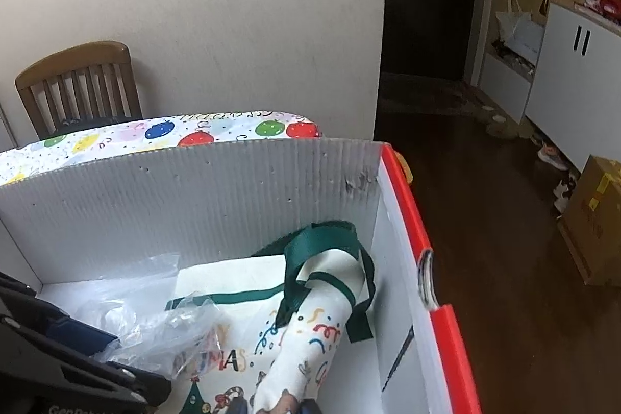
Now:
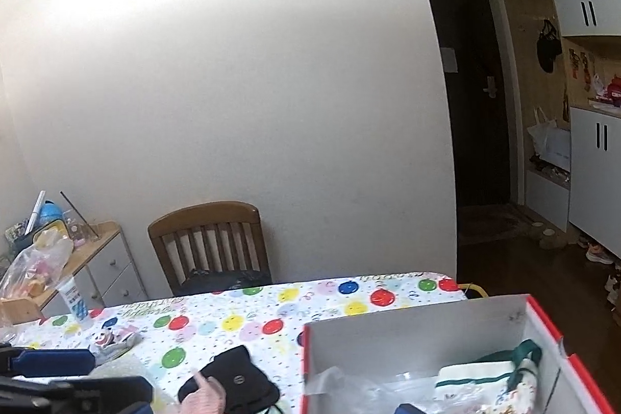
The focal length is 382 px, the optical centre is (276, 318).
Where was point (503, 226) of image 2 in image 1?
[448, 102]
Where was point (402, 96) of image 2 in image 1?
out of view
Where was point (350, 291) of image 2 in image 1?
[159, 134]
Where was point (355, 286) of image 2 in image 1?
[169, 127]
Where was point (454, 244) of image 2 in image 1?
[373, 102]
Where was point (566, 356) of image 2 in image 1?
[431, 300]
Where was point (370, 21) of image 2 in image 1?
out of view
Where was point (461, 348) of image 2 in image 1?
[241, 232]
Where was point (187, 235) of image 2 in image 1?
[57, 82]
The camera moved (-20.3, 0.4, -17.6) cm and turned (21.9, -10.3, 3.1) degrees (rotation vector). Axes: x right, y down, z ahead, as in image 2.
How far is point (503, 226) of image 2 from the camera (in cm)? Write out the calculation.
Match in image 1: (448, 102)
Lens distortion: too large to triangulate
Depth by eye ≈ 237.2 cm
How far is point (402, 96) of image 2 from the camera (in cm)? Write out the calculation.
Match in image 1: out of view, so can't triangulate
Depth by eye ≈ 107.3 cm
